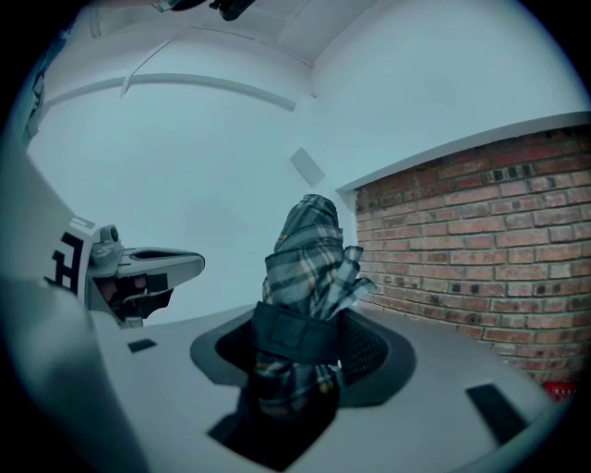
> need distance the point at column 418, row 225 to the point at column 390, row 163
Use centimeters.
30.3 centimeters
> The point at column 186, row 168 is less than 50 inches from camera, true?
Yes.
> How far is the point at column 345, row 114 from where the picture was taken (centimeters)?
It's about 65.3 centimeters away.
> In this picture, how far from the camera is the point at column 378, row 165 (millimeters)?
The depth is 532 millimeters.
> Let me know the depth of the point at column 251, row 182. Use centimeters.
Estimated at 67.5 centimeters.
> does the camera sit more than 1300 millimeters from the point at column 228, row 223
No.
